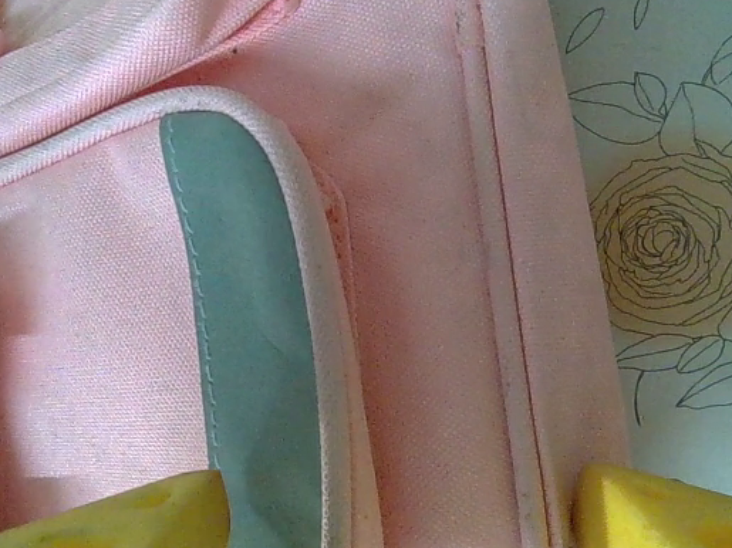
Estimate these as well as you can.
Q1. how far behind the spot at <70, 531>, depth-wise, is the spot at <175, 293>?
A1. 5.0 centimetres.

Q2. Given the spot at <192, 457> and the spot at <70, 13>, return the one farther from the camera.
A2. The spot at <70, 13>.

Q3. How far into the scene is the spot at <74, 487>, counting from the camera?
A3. 14.0 centimetres.

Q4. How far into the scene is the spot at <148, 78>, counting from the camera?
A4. 12.3 centimetres.

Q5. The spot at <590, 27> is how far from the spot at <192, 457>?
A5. 13.8 centimetres.

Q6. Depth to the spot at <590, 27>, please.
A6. 13.5 centimetres.

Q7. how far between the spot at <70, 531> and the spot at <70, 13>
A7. 15.3 centimetres.

